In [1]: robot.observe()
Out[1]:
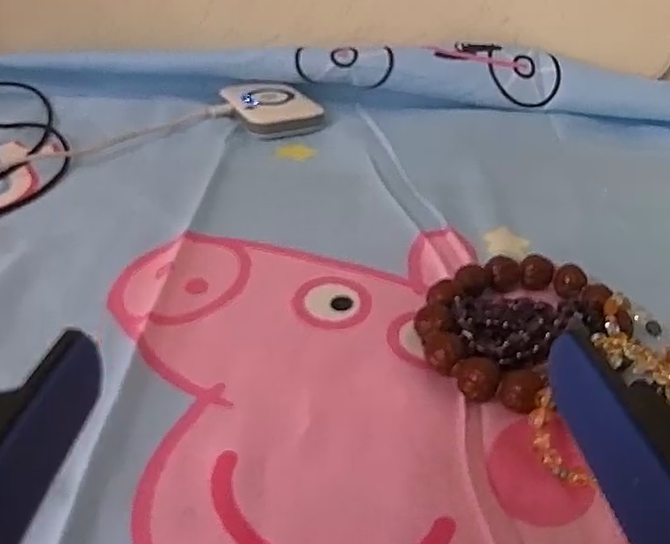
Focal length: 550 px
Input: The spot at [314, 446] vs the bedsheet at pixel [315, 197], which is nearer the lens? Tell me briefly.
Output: The spot at [314, 446] sits closer.
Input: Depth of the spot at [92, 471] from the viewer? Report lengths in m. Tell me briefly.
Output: The depth is 0.165 m.
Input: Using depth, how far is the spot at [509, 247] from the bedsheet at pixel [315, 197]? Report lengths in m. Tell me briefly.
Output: I'd say 0.114 m.
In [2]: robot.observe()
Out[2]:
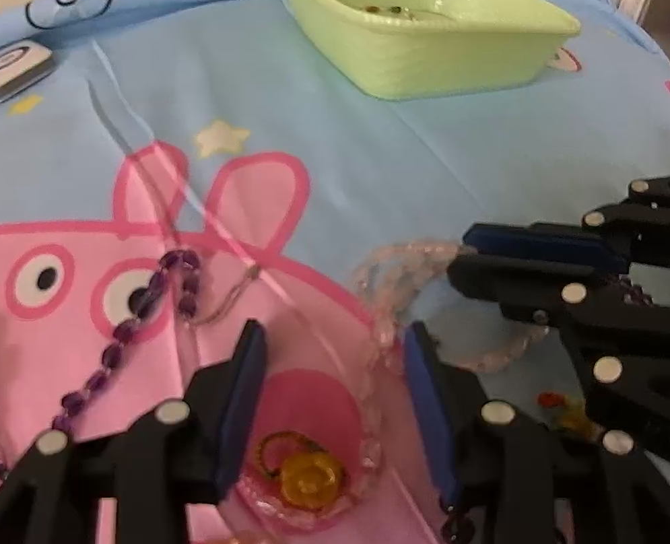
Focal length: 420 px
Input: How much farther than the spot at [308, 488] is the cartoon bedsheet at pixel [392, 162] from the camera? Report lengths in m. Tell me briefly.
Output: 0.081 m behind.
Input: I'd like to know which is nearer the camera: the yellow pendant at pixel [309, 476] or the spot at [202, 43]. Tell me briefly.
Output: The closer one is the yellow pendant at pixel [309, 476].
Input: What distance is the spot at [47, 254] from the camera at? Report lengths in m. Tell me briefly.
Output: Looks like 0.139 m.
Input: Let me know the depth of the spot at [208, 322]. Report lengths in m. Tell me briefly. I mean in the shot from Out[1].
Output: Somewhere near 0.230 m.
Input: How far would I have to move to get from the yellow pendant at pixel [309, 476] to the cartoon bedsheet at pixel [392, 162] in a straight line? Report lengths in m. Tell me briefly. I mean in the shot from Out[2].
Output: That's roughly 0.136 m.
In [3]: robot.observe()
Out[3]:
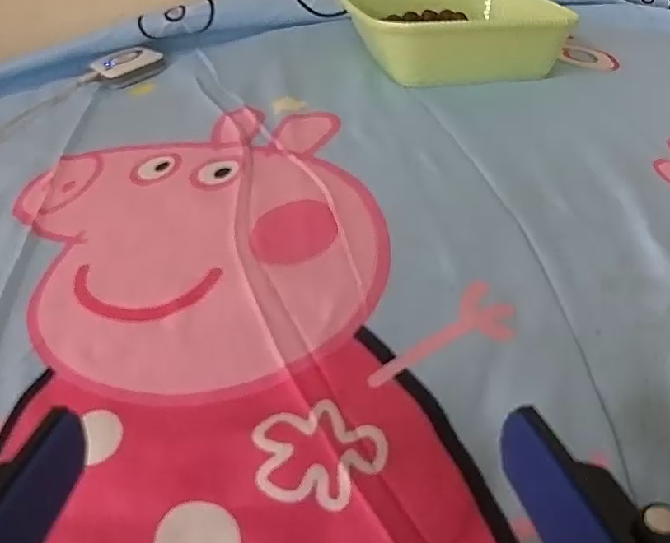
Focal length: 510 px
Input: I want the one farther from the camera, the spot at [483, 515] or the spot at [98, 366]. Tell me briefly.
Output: The spot at [98, 366] is the farther one.
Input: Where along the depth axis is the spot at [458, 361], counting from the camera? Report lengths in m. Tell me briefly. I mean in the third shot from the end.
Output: It's roughly 0.202 m from the lens.
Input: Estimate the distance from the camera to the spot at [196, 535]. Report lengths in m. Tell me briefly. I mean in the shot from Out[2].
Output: The spot at [196, 535] sits about 0.094 m away.
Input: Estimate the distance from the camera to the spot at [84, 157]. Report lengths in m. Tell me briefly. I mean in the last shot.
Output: Its depth is about 0.324 m.
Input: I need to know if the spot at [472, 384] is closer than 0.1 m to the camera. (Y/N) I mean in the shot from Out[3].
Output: N
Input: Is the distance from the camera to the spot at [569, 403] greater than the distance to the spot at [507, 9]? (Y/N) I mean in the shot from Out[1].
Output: N
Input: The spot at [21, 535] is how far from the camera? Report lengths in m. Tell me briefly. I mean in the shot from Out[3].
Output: Maybe 0.068 m.
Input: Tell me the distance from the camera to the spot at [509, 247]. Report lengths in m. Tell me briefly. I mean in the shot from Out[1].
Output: Roughly 0.281 m.
